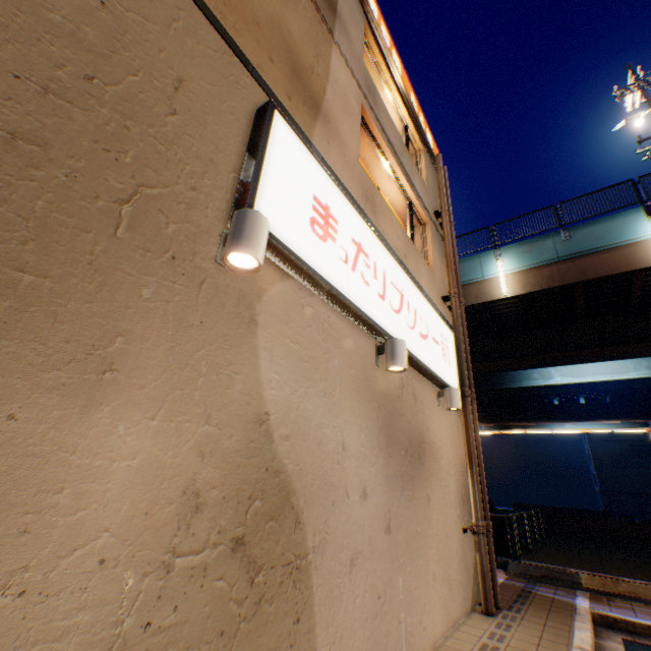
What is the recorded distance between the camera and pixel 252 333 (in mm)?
2725

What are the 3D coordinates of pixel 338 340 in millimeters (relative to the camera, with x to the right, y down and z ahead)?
(149, 173, 3824)

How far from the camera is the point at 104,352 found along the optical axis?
1787 millimetres

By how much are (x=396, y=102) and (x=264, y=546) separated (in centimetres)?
1041

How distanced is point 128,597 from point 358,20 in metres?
9.80

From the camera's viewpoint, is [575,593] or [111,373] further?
[575,593]

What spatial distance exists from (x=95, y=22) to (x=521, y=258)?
15362mm

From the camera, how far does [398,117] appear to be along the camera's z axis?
9312mm

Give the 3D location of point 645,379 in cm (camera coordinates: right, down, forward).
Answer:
(1691, 288, 1720)

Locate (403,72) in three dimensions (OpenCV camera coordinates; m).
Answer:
(2.21, -7.18, 9.24)

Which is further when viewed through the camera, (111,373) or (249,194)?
(249,194)

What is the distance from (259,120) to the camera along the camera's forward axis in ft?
10.4

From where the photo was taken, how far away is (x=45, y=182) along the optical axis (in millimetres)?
1714

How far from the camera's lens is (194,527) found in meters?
2.01

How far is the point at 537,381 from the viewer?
63.8 ft

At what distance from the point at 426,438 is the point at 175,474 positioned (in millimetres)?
4584

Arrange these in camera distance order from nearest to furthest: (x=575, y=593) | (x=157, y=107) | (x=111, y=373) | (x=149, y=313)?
(x=111, y=373)
(x=149, y=313)
(x=157, y=107)
(x=575, y=593)

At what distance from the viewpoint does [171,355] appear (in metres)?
2.10

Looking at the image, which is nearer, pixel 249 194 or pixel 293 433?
pixel 249 194

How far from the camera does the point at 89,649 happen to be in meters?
1.50

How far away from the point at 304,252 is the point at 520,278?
1344cm

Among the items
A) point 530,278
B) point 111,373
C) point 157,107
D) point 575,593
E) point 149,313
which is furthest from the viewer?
point 530,278

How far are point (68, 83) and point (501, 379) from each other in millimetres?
23112
